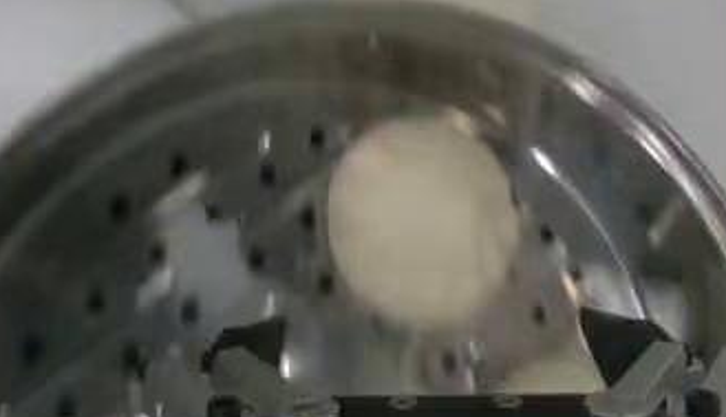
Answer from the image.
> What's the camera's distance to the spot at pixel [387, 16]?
about 22.6cm
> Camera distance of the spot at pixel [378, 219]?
about 25.7cm
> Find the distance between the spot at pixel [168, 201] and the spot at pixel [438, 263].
about 10.0cm
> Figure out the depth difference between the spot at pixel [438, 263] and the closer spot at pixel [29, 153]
about 6.2cm
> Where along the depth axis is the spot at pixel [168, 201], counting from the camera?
about 27.0cm
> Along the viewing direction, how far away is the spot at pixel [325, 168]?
about 28.8cm
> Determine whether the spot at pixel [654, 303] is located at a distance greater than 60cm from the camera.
no
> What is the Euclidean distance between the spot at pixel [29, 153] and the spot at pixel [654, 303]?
about 23.2cm
